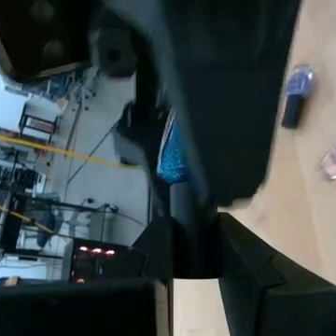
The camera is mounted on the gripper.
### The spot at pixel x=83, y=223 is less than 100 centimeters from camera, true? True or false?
false

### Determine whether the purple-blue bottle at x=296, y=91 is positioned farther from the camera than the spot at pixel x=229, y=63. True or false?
true

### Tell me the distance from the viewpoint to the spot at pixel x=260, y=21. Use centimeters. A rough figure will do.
roughly 7 centimeters

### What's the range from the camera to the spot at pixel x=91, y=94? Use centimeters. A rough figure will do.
roughly 525 centimeters

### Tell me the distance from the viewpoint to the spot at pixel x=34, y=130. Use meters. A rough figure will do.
roughly 5.11 meters

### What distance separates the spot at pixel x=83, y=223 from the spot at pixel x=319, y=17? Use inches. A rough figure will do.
roughly 132 inches

